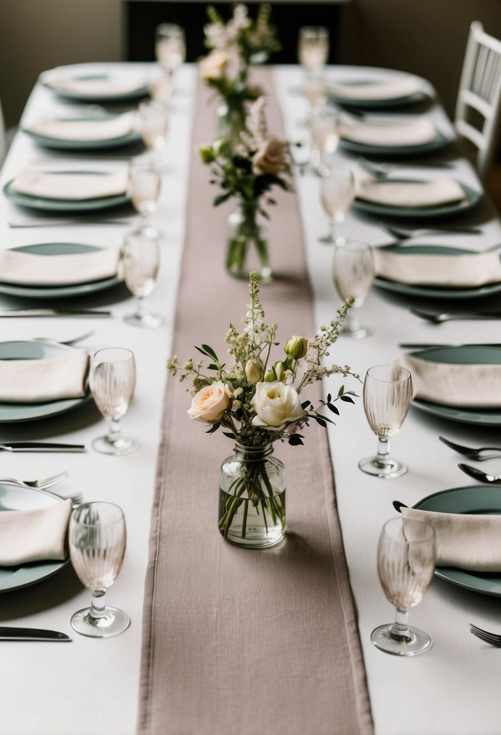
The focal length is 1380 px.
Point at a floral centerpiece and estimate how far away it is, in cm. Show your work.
Location: (260, 414)
Opposite edges: (242, 544), (258, 275)
Apparent span = √((258 − 242)² + (544 − 275)²) = 269 px
Physical span ≈ 33.5 cm
Depth = focal length × physical span / apparent span = 1380 × 33.5 / 269 = 171.9 cm
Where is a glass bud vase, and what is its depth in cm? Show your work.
Location: (252, 497)
Opposite edges: (252, 446), (252, 547)
Apparent span = 547 − 446 = 101 px
Physical span ≈ 12.9 cm
Depth = focal length × physical span / apparent span = 1380 × 12.9 / 101 = 176.3 cm
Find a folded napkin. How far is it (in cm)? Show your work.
Location: (71, 185)
Opposite edges: (10, 185), (126, 185)
Apparent span = 126 − 10 = 116 px
Physical span ≈ 24.6 cm
Depth = focal length × physical span / apparent span = 1380 × 24.6 / 116 = 292.7 cm
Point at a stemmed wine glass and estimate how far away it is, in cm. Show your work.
Location: (98, 564)
Opposite edges: (96, 503), (99, 636)
Apparent span = √((99 − 96)² + (636 − 503)²) = 133 px
Physical span ≈ 15.4 cm
Depth = focal length × physical span / apparent span = 1380 × 15.4 / 133 = 159.8 cm
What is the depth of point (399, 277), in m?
2.515
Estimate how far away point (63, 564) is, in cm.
169.3
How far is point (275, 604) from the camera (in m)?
1.684
